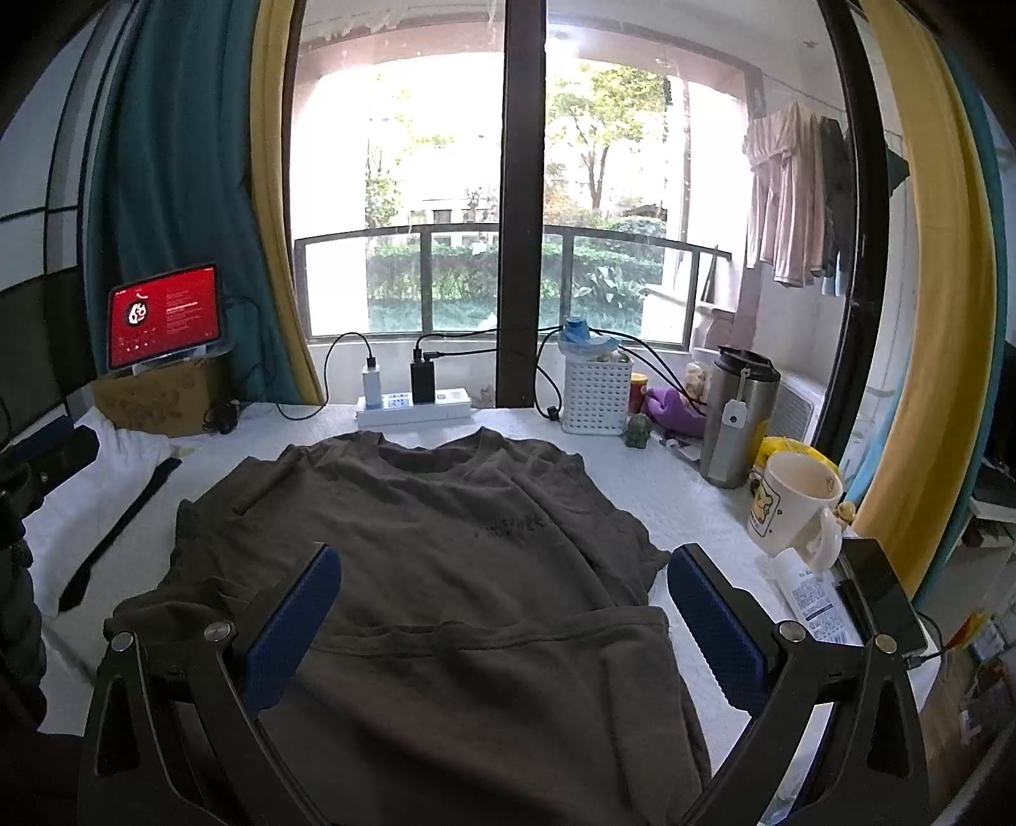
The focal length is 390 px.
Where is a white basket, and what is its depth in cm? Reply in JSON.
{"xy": [594, 405], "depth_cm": 55.5}
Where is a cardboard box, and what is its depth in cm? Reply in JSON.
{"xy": [171, 399], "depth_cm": 48.2}
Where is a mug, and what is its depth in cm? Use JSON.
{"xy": [781, 500], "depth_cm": 30.6}
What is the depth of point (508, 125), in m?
0.49
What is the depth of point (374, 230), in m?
1.82
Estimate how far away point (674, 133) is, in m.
1.65
